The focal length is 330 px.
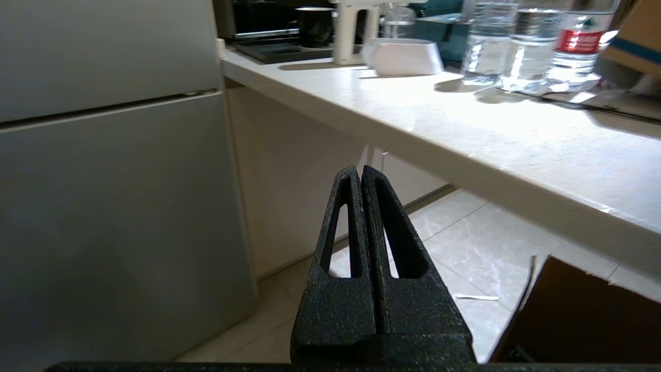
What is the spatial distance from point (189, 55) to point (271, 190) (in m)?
0.493

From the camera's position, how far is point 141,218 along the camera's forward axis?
30.81 inches

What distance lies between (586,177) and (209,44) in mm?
706

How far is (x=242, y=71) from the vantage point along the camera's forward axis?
2.464ft

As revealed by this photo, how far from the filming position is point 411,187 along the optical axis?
1584mm

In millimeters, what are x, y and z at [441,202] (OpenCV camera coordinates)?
(578, 90, 1788)

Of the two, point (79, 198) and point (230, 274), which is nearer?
point (79, 198)

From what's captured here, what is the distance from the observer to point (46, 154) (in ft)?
2.044

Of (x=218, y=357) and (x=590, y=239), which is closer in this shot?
(x=590, y=239)

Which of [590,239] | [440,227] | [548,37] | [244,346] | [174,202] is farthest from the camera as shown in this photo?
[440,227]

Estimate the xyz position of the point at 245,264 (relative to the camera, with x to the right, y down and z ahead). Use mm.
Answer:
(-267, 243, 1046)

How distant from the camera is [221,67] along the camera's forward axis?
810mm

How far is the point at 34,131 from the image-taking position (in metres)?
0.599

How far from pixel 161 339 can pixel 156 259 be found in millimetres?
284

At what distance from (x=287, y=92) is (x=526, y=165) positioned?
1.378 feet

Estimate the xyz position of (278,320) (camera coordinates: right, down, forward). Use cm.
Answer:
(-18.6, 46.9, 117.5)

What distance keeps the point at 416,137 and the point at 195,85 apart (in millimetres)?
538

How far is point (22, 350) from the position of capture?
2.435 feet

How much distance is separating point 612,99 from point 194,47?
76.8 cm

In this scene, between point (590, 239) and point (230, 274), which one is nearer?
point (590, 239)

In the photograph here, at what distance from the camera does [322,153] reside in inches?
45.64

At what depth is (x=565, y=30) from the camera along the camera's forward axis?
554 millimetres

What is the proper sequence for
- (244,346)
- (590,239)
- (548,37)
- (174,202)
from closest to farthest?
(590,239) < (548,37) < (174,202) < (244,346)
